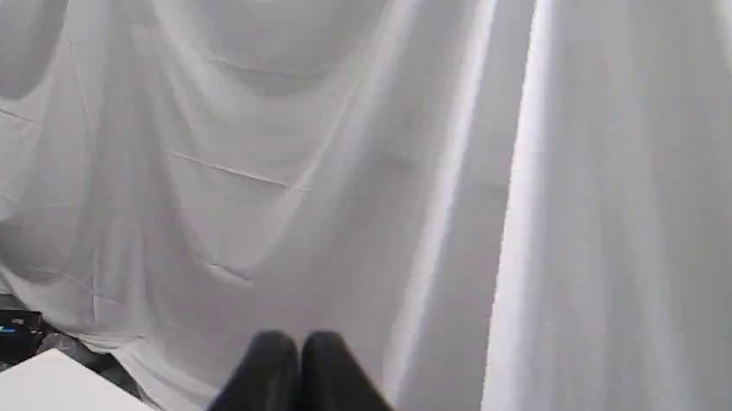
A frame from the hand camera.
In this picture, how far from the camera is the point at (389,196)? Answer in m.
1.55 m.

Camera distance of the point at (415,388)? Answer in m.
1.62 m.

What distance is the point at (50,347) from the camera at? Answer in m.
2.47 m.

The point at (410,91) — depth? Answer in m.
1.46 m.

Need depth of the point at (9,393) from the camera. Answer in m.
1.00 m.

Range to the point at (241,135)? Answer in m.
1.77 m.

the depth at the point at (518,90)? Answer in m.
1.33 m.

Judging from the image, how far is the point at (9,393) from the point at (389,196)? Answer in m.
0.79 m.

